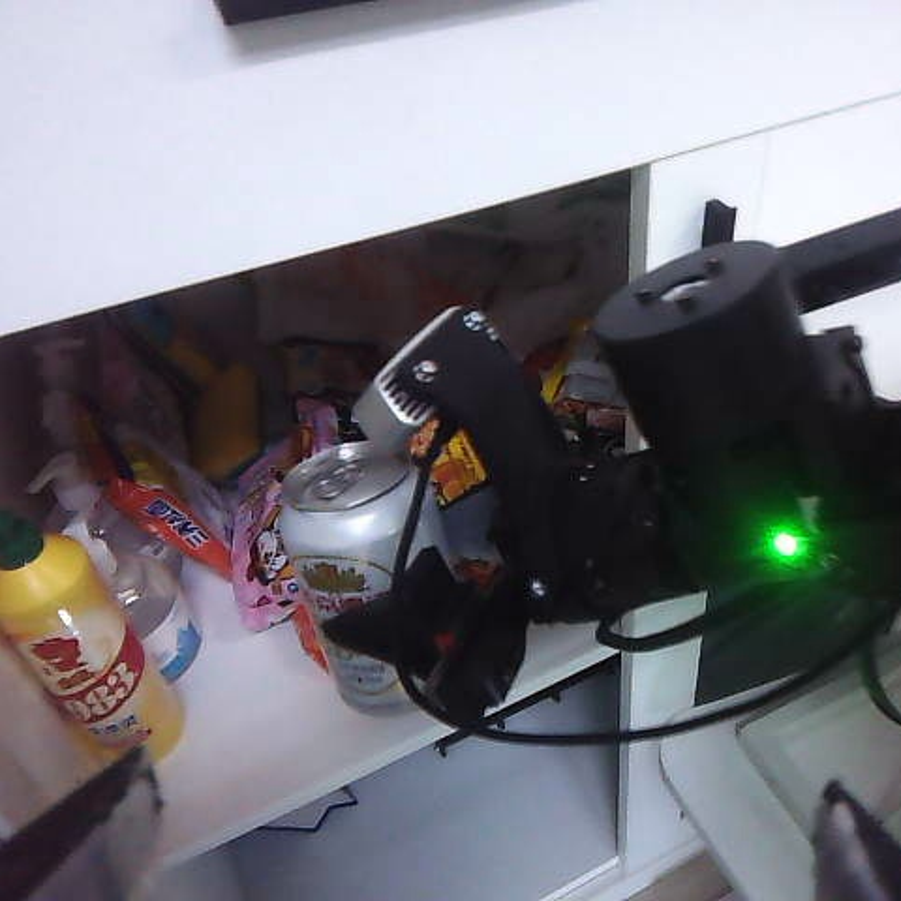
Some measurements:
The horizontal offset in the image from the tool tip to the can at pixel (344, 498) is 7.6 cm left.
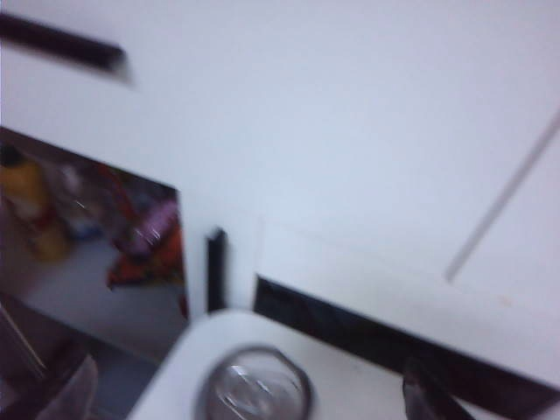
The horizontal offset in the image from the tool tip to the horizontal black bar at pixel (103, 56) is 9.4 cm left.
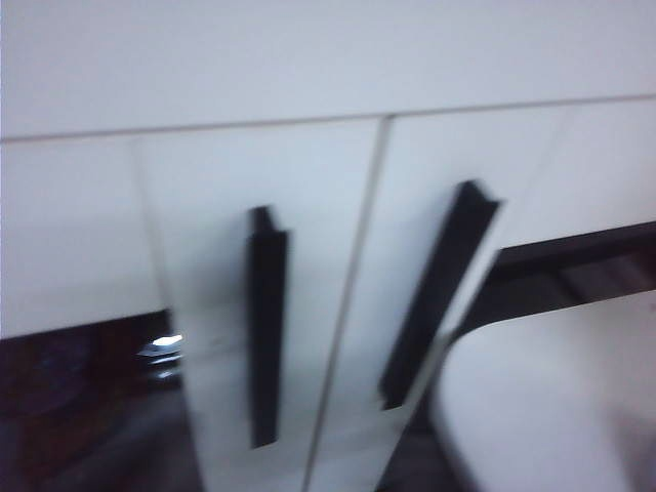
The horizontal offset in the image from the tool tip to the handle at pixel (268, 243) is 1.0 cm left.
